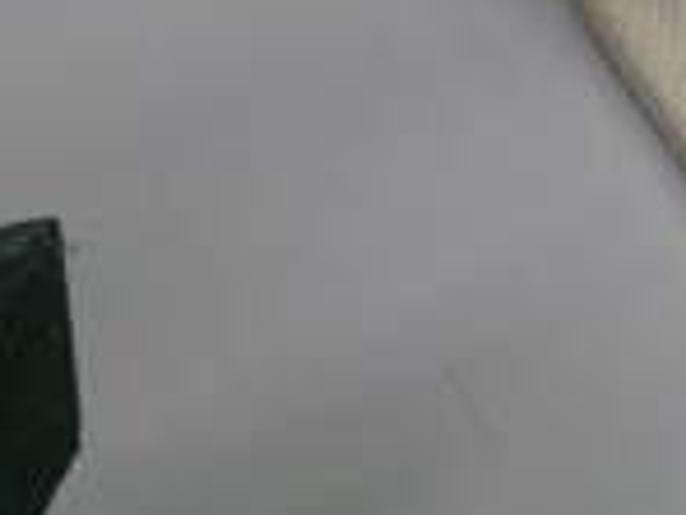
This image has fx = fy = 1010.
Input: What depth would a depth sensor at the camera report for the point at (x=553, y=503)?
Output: Approx. 15.5 cm.
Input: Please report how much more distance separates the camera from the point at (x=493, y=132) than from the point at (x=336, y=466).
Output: Approx. 3.6 cm.
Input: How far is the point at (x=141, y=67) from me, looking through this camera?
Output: Approx. 19.6 cm.
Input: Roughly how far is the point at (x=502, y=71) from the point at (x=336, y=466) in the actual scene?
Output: Approx. 8.8 cm.
